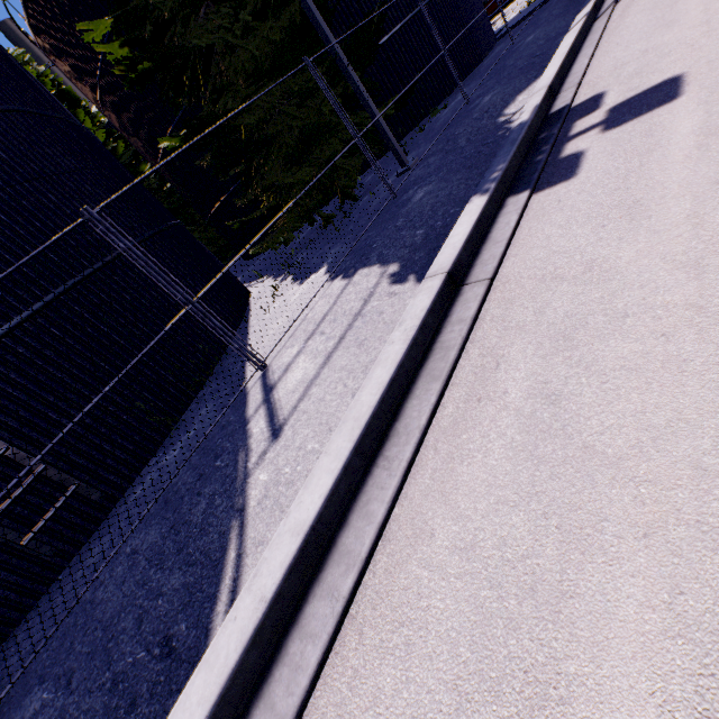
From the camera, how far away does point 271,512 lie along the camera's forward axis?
3.68 metres

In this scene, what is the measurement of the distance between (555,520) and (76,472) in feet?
22.5

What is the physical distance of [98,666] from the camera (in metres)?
3.35

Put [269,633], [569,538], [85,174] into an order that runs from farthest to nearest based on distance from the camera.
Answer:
[85,174], [269,633], [569,538]

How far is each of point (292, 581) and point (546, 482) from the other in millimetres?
1760

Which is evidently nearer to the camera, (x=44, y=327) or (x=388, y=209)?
(x=44, y=327)

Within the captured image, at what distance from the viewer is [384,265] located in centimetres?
606

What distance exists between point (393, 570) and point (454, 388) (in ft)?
4.71

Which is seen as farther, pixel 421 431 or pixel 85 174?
pixel 85 174

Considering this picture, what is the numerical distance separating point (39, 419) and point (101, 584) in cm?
284

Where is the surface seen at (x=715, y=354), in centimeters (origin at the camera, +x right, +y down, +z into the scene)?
(189, -3, 192)

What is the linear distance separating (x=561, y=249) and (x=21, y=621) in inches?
333

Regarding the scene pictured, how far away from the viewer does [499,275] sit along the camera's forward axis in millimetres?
3709

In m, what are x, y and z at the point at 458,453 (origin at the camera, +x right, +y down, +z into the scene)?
(0.70, 0.66, 2.52)

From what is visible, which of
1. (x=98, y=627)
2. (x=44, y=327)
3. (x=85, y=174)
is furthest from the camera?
(x=85, y=174)

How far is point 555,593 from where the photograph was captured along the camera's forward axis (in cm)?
165

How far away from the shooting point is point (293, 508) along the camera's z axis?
9.12 ft

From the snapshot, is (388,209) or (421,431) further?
(388,209)

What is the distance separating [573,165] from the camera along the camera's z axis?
4305 mm

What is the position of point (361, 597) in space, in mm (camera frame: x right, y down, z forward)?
(11, 1486, 2248)

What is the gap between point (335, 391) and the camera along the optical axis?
14.8 ft

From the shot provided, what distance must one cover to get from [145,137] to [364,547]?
67.1ft

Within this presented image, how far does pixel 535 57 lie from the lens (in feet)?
31.6
